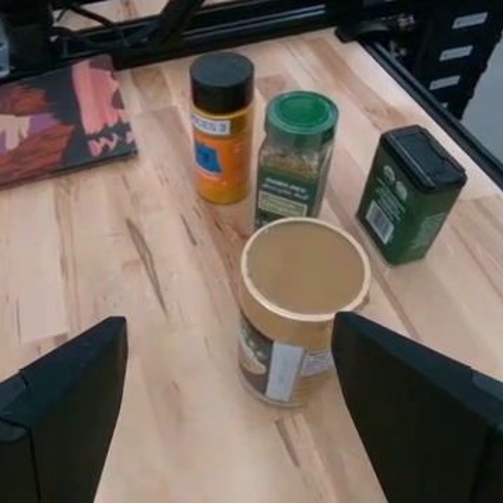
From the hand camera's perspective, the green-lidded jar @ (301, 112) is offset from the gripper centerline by 44 millimeters up.
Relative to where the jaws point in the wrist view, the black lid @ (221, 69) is 70 millimeters up.
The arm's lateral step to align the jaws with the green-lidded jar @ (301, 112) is 54 millimeters to the right.
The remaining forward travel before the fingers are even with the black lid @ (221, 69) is 232 millimeters.
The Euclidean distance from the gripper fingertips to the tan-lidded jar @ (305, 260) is 113 millimeters.
